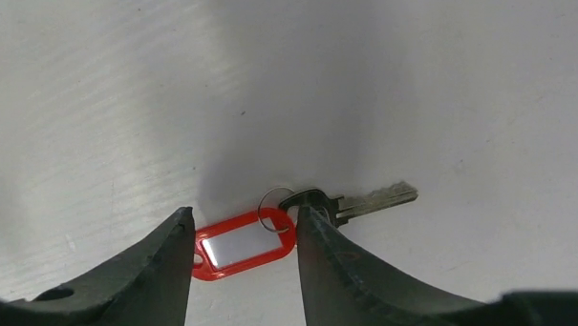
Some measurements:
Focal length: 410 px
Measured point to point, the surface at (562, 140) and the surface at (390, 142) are 2.4 inches apart.
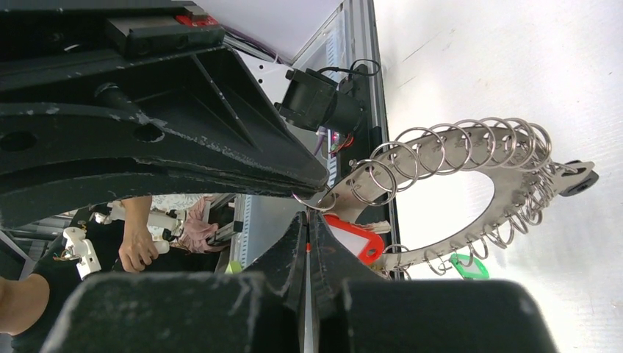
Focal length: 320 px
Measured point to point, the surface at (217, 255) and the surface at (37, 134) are 42.7 inches apart.
